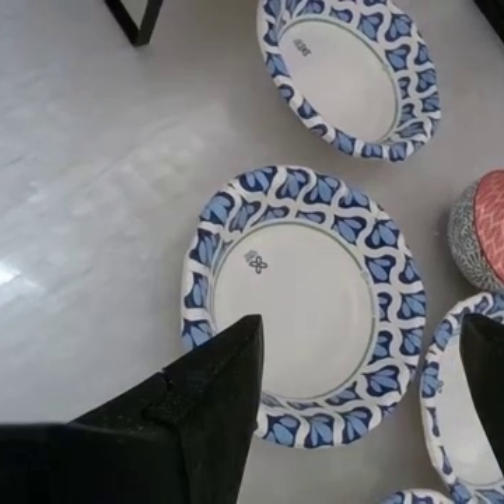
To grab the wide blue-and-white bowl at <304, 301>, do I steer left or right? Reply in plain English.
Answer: Relative to the end effector, the wide blue-and-white bowl at <304, 301> falls on the left.
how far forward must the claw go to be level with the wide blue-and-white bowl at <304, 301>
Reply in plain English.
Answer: Moving straight along its axis, the tool tip reaches the level of the wide blue-and-white bowl at <304, 301> after 212 millimeters.
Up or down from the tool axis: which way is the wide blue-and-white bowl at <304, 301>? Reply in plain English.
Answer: To aim directly at the wide blue-and-white bowl at <304, 301>, the end effector must shift, in its own frame, down.
